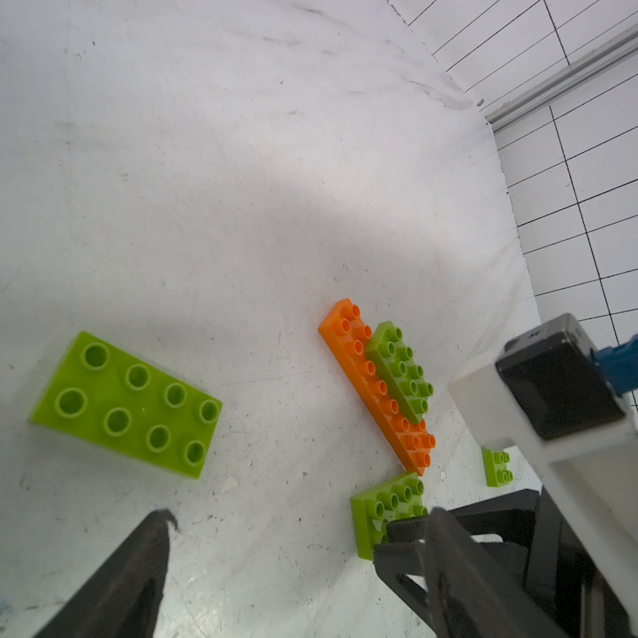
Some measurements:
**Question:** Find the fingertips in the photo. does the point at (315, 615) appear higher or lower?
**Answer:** lower

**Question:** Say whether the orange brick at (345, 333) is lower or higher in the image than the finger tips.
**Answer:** higher

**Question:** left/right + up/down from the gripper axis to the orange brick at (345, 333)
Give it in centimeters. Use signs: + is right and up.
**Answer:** (4.2, -2.1)

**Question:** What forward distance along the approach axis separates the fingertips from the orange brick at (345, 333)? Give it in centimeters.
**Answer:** 13.4

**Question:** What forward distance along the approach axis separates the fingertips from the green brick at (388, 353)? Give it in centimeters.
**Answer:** 13.8

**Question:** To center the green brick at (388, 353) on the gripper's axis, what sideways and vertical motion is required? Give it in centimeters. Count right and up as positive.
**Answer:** (7.2, -3.7)

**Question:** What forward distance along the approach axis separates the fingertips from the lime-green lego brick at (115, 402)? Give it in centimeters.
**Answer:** 4.0

